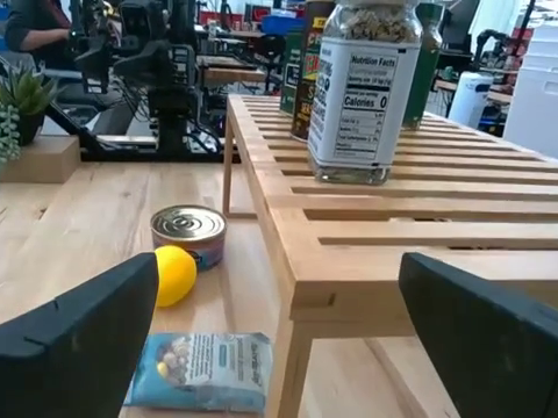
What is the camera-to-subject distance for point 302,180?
8.54 inches

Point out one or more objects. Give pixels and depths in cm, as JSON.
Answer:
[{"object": "white-lidded jar", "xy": [358, 94], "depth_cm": 19.8}]

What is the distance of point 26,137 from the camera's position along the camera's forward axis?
54.7cm

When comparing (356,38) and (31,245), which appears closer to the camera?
(356,38)

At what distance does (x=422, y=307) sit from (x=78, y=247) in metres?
0.419

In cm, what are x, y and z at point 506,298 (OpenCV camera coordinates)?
(4.6, 1.8, 7.9)

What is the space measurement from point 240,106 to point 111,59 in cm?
24.5

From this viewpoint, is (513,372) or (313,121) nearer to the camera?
(513,372)

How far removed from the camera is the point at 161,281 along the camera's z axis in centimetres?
32.8

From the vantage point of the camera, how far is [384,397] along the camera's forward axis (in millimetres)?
292

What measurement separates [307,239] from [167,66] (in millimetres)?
430

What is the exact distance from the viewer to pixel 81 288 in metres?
0.075

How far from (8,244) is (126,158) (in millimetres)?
315

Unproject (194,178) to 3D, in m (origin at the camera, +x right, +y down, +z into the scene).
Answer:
(-0.149, -0.054, 0.649)

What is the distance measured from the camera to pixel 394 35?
0.612 ft

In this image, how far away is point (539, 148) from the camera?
1.100 m

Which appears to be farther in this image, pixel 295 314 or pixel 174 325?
pixel 174 325

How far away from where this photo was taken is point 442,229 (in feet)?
0.585
